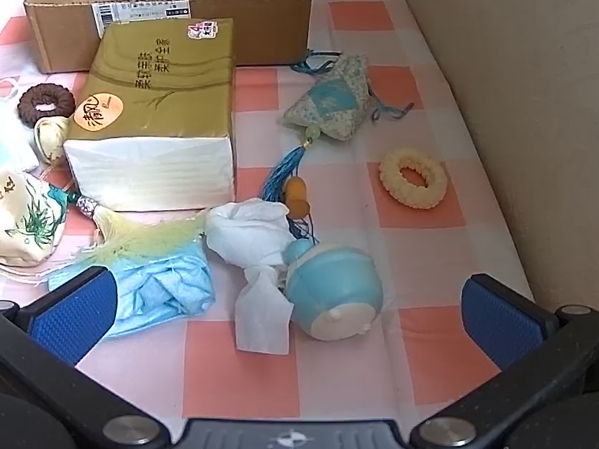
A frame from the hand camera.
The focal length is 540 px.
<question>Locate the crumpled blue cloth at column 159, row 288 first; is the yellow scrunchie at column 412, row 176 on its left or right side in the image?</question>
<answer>right</answer>
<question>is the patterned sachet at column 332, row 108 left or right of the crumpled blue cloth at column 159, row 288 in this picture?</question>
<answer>right</answer>
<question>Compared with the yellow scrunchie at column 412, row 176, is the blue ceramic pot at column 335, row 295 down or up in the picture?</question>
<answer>down</answer>
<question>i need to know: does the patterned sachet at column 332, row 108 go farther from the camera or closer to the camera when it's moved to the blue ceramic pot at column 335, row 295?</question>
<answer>closer</answer>
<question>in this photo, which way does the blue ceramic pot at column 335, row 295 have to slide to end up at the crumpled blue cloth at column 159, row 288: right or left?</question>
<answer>left</answer>
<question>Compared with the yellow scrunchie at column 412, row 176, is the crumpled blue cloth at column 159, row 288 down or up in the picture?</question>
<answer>down</answer>
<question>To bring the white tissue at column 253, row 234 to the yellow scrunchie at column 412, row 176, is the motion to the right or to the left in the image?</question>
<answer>right</answer>
